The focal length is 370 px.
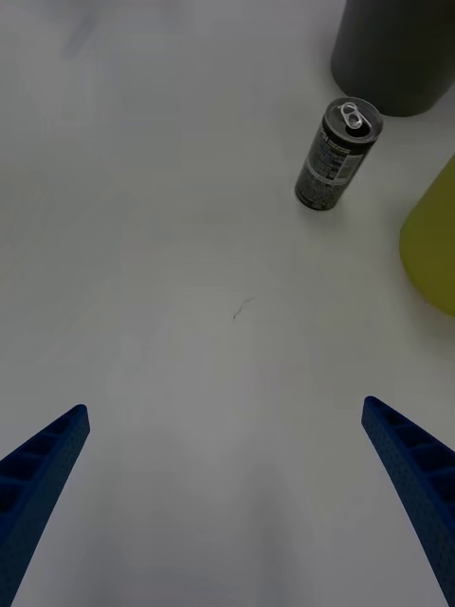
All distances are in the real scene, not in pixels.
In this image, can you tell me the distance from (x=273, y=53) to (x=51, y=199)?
0.35m

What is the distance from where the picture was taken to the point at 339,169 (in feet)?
1.12

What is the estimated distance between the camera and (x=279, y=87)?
0.47 metres

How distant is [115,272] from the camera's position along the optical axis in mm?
352

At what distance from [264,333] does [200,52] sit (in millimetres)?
378

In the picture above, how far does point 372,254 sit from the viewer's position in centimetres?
39.5

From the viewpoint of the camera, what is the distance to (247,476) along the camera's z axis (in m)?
0.30

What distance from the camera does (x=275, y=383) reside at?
0.33m

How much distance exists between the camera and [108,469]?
0.29 m

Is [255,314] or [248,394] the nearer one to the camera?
[248,394]

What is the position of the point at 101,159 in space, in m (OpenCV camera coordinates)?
(-0.130, -0.156, 0.395)

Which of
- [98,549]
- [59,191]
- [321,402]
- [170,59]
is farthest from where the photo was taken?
[170,59]

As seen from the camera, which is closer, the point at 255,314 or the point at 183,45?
the point at 255,314

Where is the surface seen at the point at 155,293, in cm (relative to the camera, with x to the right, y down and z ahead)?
(-6.3, -1.2, 34.9)

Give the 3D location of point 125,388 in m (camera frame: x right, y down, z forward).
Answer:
(-0.083, 0.070, 0.316)

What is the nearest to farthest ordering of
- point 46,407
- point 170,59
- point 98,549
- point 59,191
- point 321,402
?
point 98,549, point 46,407, point 321,402, point 59,191, point 170,59

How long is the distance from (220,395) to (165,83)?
37.3 centimetres

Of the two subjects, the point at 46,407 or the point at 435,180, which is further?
the point at 435,180

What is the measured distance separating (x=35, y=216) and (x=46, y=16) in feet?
0.97

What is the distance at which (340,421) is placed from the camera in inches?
12.99

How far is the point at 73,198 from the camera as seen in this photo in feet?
1.23

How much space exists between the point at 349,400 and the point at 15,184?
15.24 inches

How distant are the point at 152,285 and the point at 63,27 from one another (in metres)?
0.37
